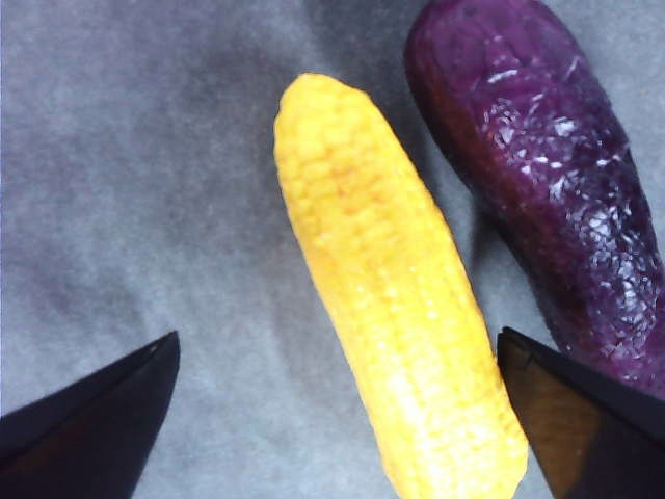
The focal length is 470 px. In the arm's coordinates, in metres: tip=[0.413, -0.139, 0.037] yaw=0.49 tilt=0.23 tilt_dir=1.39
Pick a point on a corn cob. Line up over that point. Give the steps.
Corn cob: at (395, 292)
Going straight down, the gripper lands at: (330, 319)
Gap right in the picture ≈ 0.010 m
Gap up in the picture ≈ 0.021 m
Picture right, in the arm's axes = (cos(yaw), sin(yaw)) = (cos(0.49), sin(0.49)) = (0.882, 0.471)
Picture up, in the arm's axes = (-sin(yaw), cos(yaw)) = (-0.471, 0.882)
Move = gap right · picture right + gap up · picture up = 0.010 · (0.882, 0.471) + 0.021 · (-0.471, 0.882) = (-0.001, 0.023) m
Goal = tip + move = (0.413, -0.139) + (-0.001, 0.023) = (0.412, -0.116) m
Distance to move = √((-0.001)² + 0.023²) = 0.023 m
Lined up already (within 0.02 m)? 0.023 ≥ 0.02, so no
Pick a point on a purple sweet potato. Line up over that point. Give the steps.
Purple sweet potato: at (540, 177)
Going straight down, the gripper lands at: (330, 319)
Gap right in the picture ≈ 0.046 m
Gap up in the picture ≈ 0.047 m
Picture right, in the arm's axes = (cos(yaw), sin(yaw)) = (cos(0.49), sin(0.49)) = (0.882, 0.471)
Picture up, in the arm's axes = (-sin(yaw), cos(yaw)) = (-0.471, 0.882)
Move = gap right · picture right + gap up · picture up = 0.046 · (0.882, 0.471) + 0.047 · (-0.471, 0.882) = (0.018, 0.063) m
Goal = tip + move = (0.413, -0.139) + (0.018, 0.063) = (0.431, -0.076) m
Distance to move = √(0.018² + 0.063²) = 0.066 m
Lined up already (within 0.02 m)? 0.066 ≥ 0.02, so no
